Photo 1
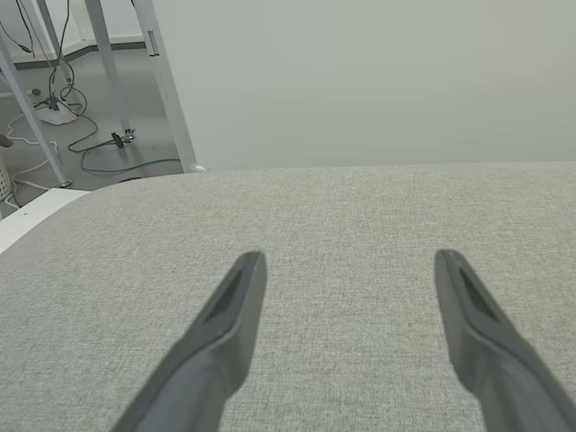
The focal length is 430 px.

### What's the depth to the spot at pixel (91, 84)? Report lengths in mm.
Estimated at 2270 millimeters.

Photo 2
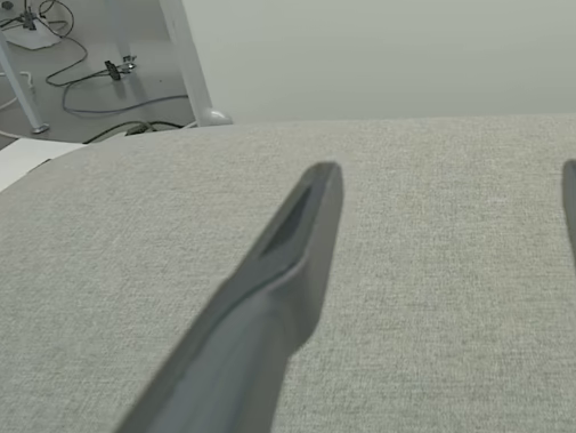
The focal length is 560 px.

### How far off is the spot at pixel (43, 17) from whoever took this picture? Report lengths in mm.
Somewhere near 2092 millimeters.

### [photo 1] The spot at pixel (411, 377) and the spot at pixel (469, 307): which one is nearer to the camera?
The spot at pixel (469, 307) is closer to the camera.

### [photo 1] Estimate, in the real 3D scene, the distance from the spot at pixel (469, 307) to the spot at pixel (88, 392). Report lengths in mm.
About 220 millimeters.

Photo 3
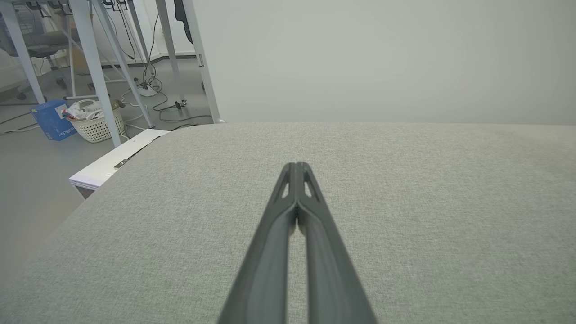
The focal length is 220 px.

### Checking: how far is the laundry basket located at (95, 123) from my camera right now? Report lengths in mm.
Maybe 1134 millimeters.

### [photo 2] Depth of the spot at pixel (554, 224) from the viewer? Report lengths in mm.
277 millimeters from the camera.

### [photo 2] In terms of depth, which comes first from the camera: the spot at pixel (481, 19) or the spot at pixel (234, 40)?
The spot at pixel (481, 19), by the look of it.

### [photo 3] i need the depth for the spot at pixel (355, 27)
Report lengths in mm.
I'd estimate 540 millimeters.

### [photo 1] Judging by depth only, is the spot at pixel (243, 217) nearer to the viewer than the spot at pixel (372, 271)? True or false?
False

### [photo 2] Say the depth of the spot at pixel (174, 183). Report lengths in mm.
401 millimeters from the camera.

